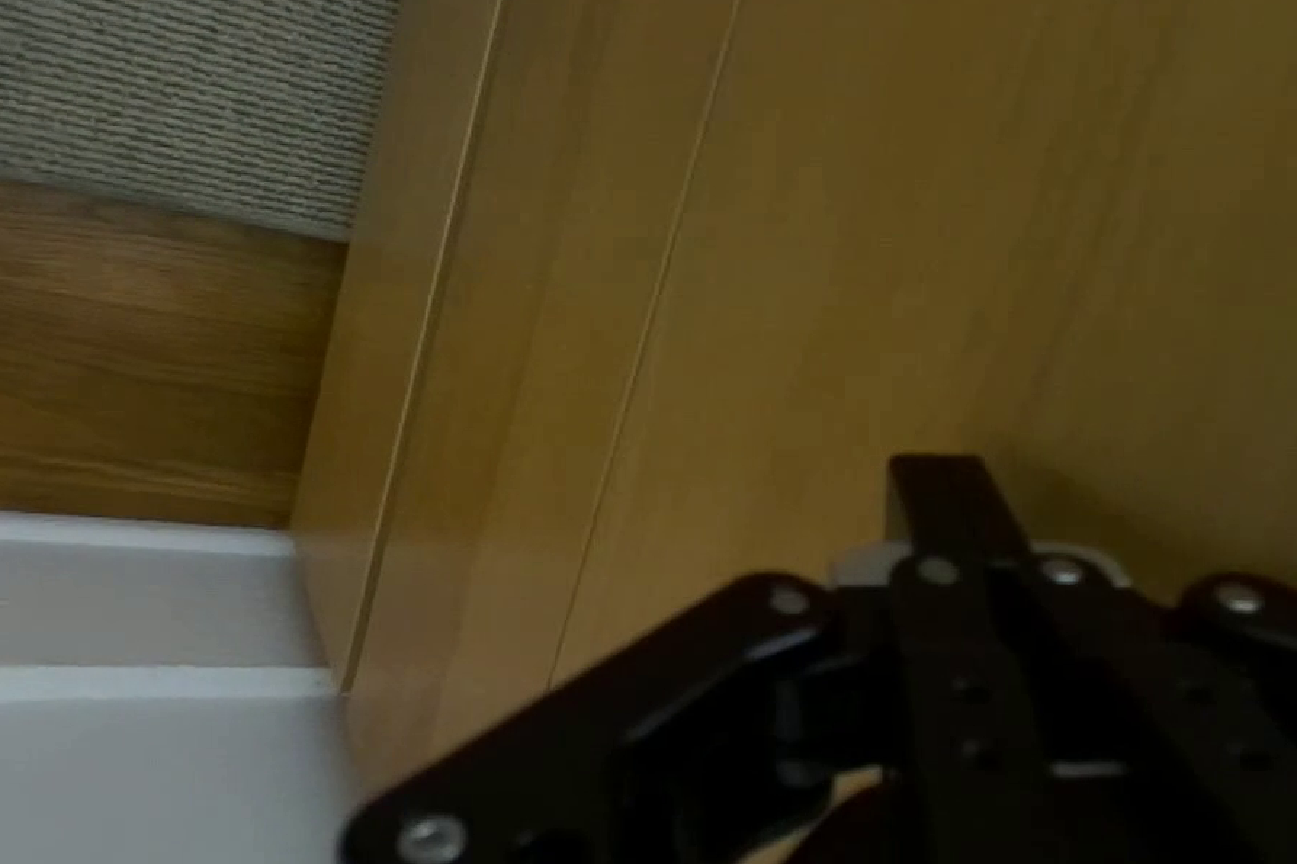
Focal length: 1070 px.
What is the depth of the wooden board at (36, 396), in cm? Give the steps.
True size ≈ 20.5 cm
Opposite edges: (16, 509), (72, 194)
Size in pixels = √((72 - 16)² + (509 - 194)²) = 320 px
Depth = focal length × true size / size in pixels = 1070 × 20.5 / 320 = 68.5 cm
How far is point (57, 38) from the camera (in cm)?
60.0
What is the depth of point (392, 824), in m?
0.086
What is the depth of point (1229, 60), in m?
0.157
